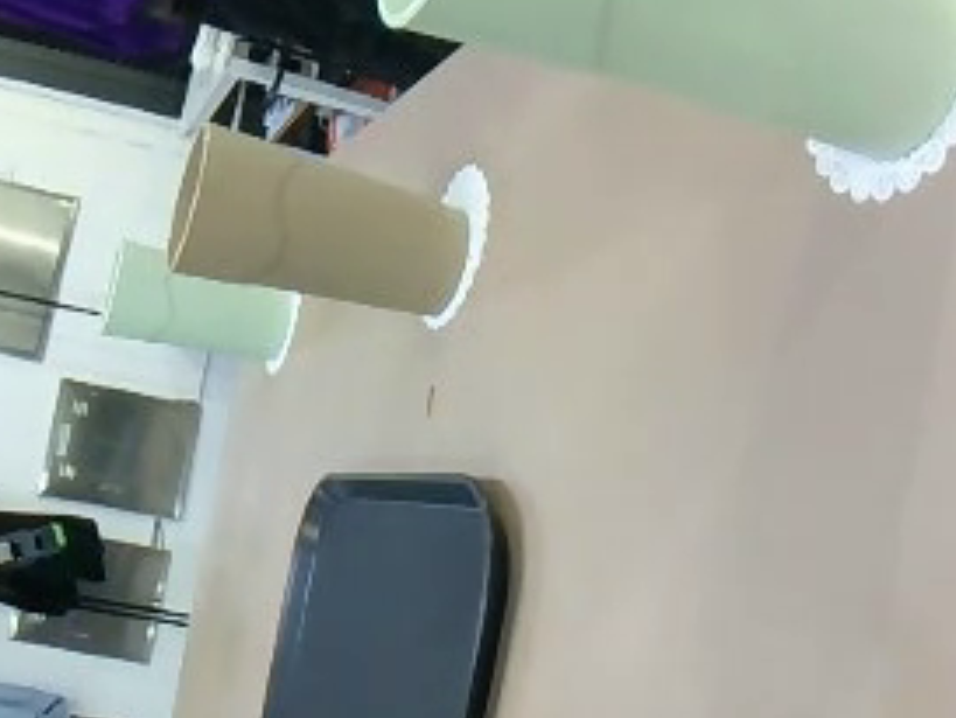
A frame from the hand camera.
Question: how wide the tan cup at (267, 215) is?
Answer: 6.9 cm.

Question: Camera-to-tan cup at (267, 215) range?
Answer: 65.1 cm.

